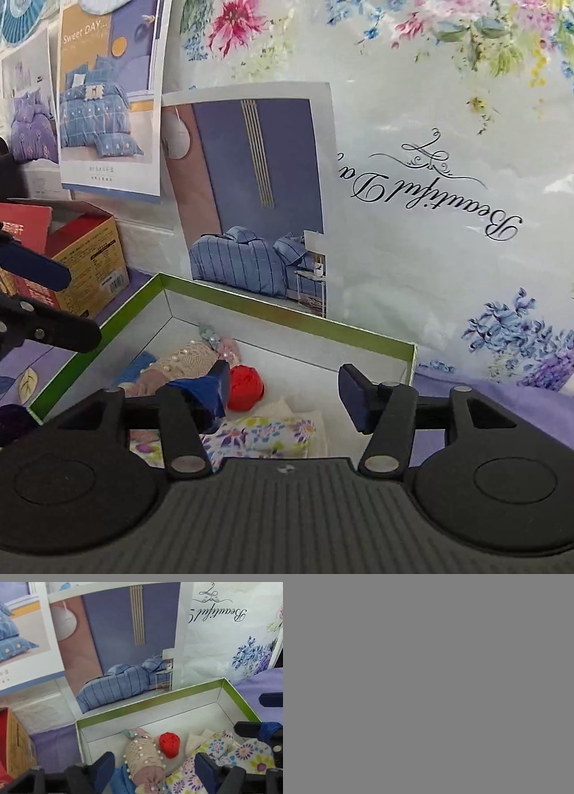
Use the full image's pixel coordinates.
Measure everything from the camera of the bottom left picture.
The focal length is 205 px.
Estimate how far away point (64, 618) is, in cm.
21.3
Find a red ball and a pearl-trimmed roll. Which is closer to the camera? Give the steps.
Red ball: pixel (169, 745), depth: about 32.3 cm
Pearl-trimmed roll: pixel (145, 754), depth: about 28.8 cm
Comparison: 28.8 < 32.3
Closer: pearl-trimmed roll
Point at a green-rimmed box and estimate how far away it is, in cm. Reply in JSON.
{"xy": [152, 703], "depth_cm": 34.0}
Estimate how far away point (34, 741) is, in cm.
33.5
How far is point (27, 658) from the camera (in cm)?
21.5
